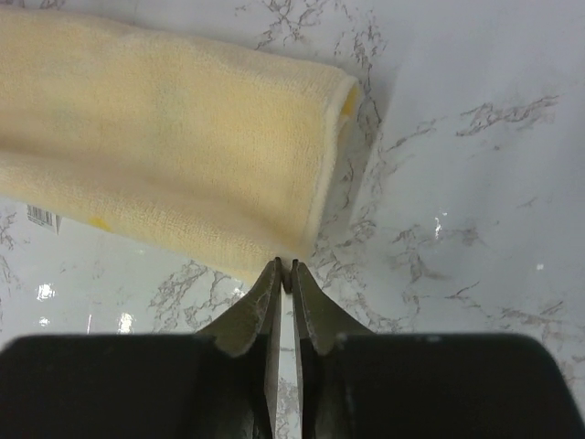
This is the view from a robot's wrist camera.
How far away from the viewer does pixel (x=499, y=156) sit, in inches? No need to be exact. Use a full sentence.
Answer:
The estimated depth of pixel (x=499, y=156) from the camera is 6in.
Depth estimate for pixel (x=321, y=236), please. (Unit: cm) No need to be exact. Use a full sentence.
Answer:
The camera is separated from pixel (x=321, y=236) by 19cm.
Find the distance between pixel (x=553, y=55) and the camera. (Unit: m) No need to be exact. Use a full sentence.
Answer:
The camera is separated from pixel (x=553, y=55) by 0.15m.
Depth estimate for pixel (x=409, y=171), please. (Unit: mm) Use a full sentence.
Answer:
Pixel (x=409, y=171) lies at roughly 171mm from the camera.
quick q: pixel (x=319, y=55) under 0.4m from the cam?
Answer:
Yep.
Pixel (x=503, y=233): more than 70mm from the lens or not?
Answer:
Yep.
